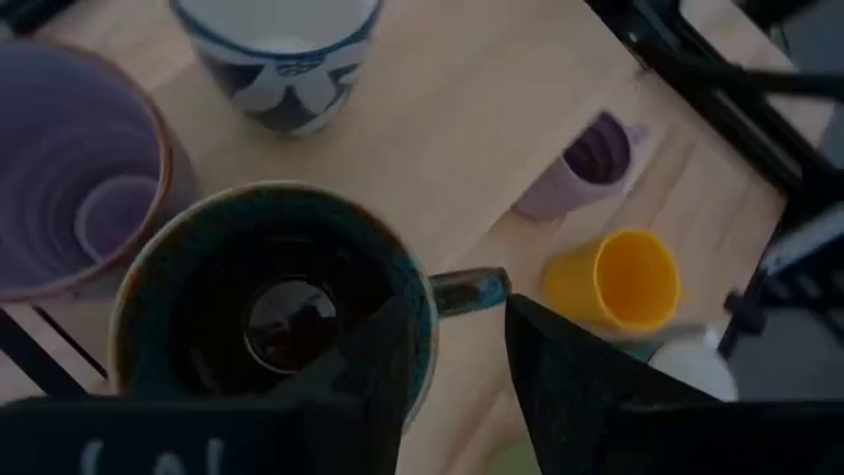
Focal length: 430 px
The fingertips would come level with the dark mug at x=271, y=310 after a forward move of 9cm.
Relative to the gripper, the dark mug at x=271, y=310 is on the left.
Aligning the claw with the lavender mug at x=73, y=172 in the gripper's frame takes 17cm left and 2cm up.
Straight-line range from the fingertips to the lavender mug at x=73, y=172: 19cm.
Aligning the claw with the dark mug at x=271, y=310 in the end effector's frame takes 9cm left and 5cm down.
